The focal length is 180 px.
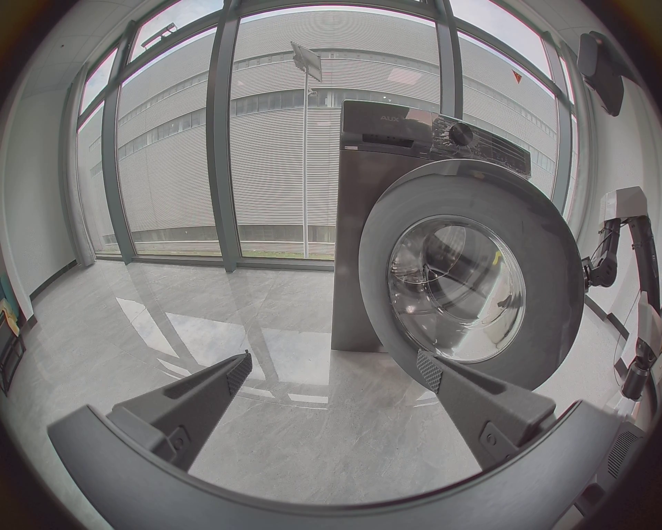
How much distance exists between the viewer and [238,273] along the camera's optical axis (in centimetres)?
123.9

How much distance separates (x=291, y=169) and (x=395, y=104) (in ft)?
2.889

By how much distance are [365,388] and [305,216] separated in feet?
3.426

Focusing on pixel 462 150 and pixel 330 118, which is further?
pixel 330 118

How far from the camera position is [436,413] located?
0.447 metres

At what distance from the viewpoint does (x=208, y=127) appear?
0.796 meters

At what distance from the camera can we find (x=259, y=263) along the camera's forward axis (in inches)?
51.23

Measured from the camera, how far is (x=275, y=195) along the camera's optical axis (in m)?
1.138

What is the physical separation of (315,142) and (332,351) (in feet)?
3.763

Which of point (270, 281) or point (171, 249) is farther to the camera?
point (171, 249)

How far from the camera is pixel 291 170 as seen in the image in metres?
1.057

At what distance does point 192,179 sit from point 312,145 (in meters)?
0.916

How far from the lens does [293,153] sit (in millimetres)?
1003

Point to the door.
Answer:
[476, 275]

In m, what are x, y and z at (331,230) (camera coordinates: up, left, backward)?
(0.238, -0.004, -1.231)

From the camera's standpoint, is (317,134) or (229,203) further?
(229,203)

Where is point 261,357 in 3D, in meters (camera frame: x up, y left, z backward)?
(-0.378, 0.281, -0.653)

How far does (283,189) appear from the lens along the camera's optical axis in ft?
3.667
